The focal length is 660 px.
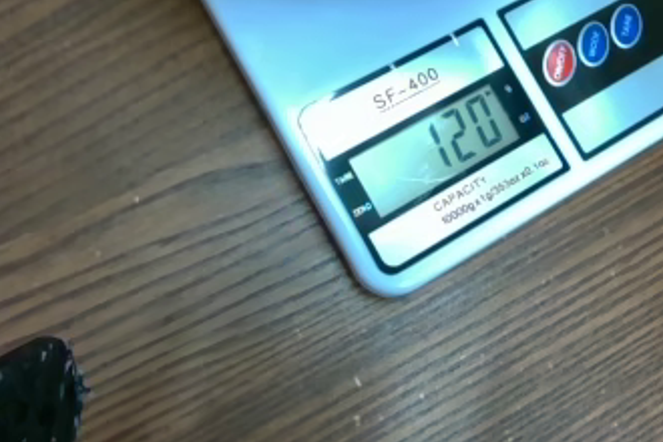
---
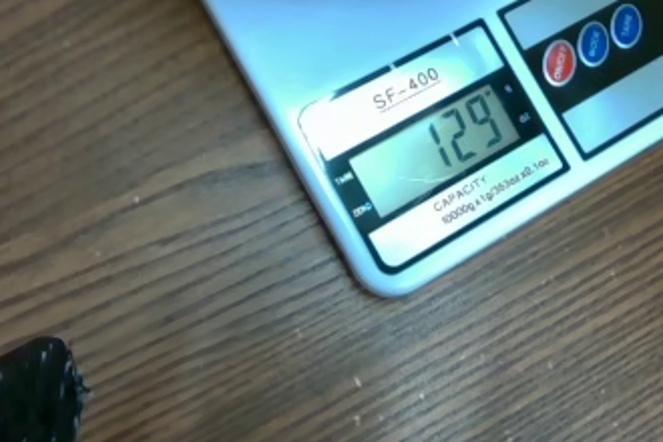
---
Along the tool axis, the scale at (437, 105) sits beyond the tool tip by 12cm.
